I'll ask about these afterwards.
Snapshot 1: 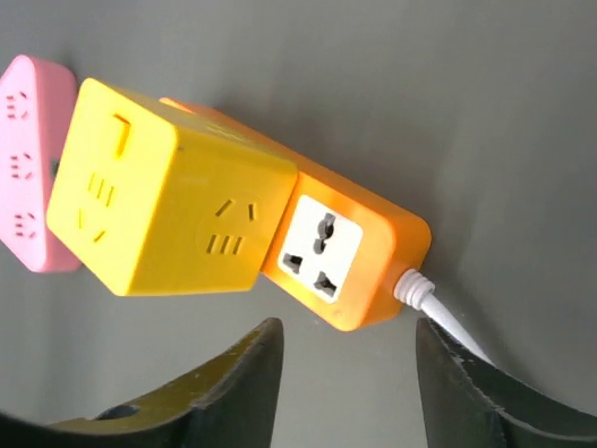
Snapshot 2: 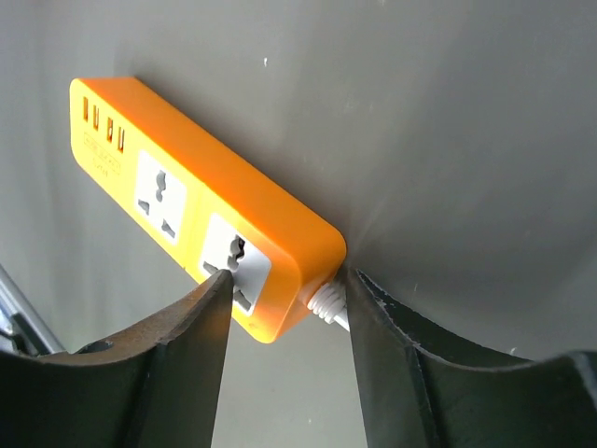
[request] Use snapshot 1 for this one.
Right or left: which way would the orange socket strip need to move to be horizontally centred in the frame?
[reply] left
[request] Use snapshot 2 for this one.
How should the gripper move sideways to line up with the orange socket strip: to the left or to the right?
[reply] left
